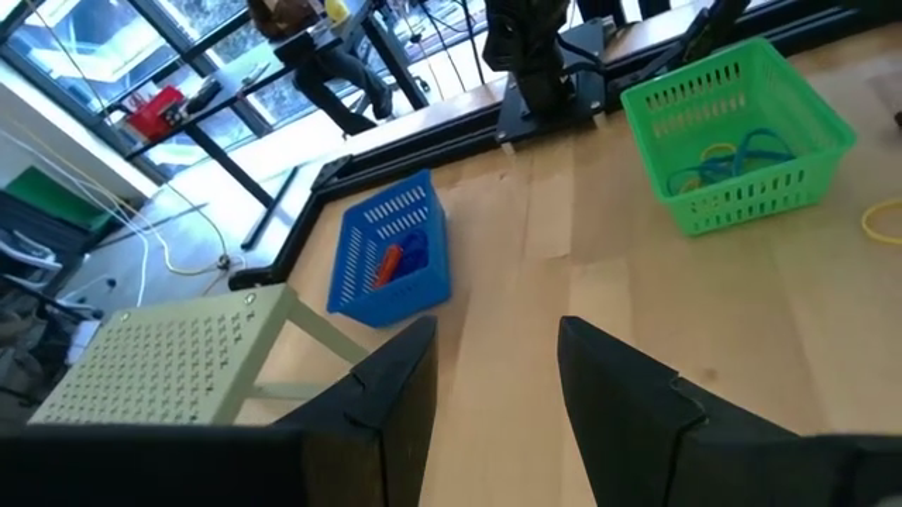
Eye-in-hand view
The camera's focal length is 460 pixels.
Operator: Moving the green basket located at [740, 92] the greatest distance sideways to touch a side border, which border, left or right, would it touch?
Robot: left
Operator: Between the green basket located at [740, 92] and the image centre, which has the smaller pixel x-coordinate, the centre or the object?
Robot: the centre
